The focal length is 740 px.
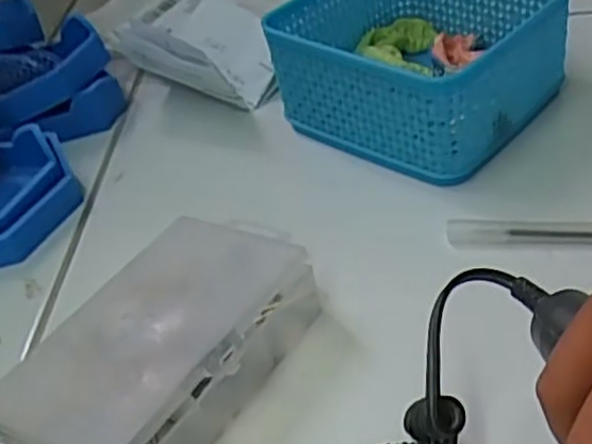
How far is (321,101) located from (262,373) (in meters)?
0.164

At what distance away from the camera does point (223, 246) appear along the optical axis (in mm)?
327

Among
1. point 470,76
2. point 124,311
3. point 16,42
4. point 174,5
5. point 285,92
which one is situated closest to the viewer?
point 124,311

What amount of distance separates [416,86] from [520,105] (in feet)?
0.263

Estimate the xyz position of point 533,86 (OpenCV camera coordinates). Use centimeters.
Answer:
(13.4, -7.6, 40.1)

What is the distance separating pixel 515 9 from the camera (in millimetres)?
434

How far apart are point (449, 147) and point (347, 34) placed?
134mm

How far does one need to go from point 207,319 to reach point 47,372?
0.060 m

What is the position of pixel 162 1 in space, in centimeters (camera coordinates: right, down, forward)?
(-8.5, -14.7, 54.0)

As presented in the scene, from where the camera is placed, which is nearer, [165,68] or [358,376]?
[358,376]

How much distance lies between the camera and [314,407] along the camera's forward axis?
11.76 inches

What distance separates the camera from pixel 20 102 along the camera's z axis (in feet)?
1.497

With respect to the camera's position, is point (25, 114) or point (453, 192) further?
point (25, 114)

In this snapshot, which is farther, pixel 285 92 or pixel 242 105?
pixel 242 105

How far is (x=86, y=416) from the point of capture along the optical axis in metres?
0.270

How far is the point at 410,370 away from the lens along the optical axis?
0.301m

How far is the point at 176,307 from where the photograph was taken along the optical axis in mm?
300

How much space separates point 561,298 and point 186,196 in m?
0.248

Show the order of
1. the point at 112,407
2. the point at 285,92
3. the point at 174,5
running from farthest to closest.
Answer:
1. the point at 174,5
2. the point at 285,92
3. the point at 112,407

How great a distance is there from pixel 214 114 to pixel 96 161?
72 millimetres

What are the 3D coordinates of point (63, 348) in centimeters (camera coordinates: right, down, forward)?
(-8.6, 4.9, 30.2)

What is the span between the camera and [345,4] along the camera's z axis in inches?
18.00

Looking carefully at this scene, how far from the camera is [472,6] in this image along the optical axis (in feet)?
1.494
